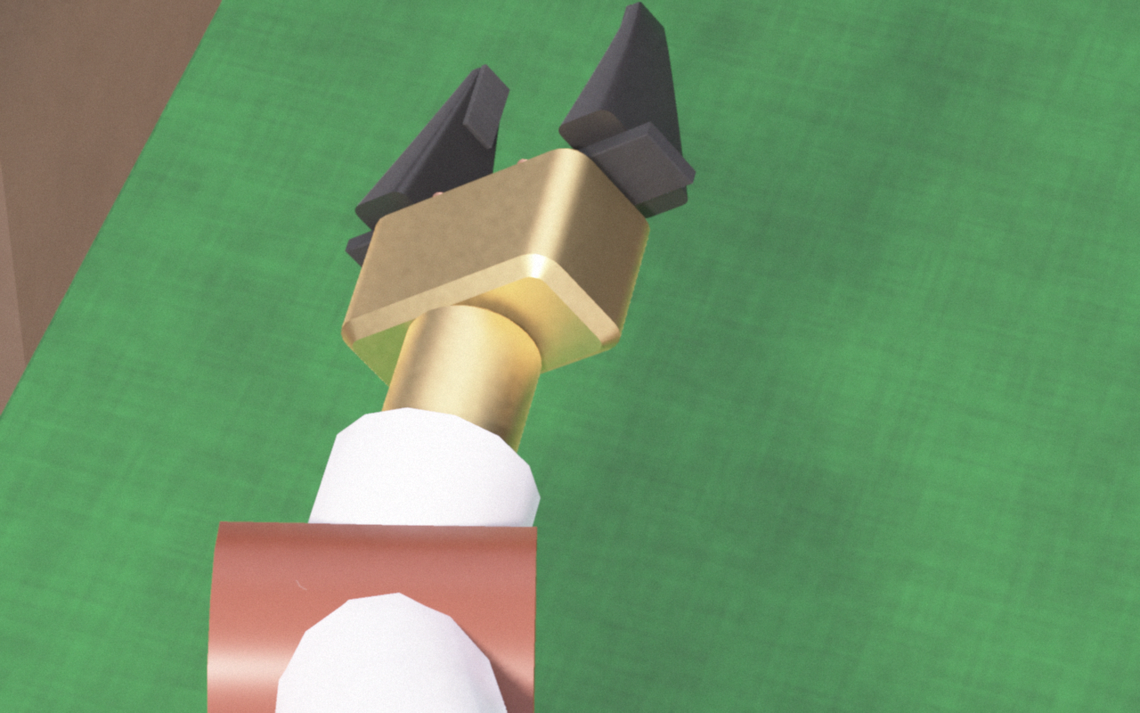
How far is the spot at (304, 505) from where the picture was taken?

1.68 m

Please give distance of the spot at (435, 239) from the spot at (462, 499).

0.11 m

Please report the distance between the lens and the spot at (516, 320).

1.30 m

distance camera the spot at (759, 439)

1.71 m

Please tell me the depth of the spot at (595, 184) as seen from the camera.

1.31 m

